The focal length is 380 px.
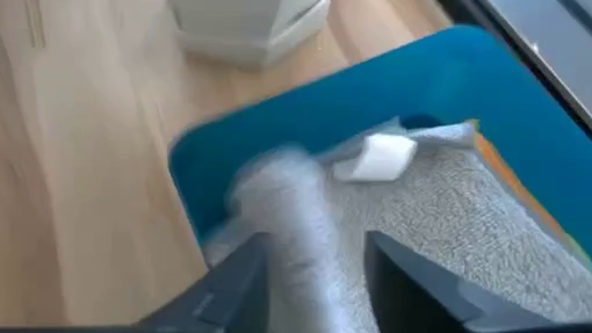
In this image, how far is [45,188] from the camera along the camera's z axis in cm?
23.8

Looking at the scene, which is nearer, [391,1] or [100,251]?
[100,251]

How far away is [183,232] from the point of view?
23.0cm

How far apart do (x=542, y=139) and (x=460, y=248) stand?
0.274 ft

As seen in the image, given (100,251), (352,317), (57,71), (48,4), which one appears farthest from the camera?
(48,4)

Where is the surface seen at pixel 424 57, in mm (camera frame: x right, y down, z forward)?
(76, -65, 230)

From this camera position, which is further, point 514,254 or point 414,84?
point 414,84

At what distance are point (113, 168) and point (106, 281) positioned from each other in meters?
0.08

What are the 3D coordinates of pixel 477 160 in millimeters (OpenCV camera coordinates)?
(93, -3, 197)

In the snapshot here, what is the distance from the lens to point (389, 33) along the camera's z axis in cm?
32.3

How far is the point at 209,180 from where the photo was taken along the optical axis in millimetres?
196

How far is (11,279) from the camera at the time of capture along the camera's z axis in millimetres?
210

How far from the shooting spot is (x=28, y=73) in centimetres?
28.3

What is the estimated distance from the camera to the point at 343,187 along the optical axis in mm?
188

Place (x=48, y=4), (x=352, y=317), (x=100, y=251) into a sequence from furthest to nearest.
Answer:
(x=48, y=4)
(x=100, y=251)
(x=352, y=317)

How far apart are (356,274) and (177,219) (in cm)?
12.2

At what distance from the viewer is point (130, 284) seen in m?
0.21

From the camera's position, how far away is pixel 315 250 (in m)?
0.17

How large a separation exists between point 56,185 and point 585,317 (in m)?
0.30

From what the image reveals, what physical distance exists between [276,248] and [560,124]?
160 millimetres

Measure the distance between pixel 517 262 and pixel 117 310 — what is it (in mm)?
208

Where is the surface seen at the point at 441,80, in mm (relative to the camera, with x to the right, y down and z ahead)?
(91, -54, 242)

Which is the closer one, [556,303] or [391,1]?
[556,303]
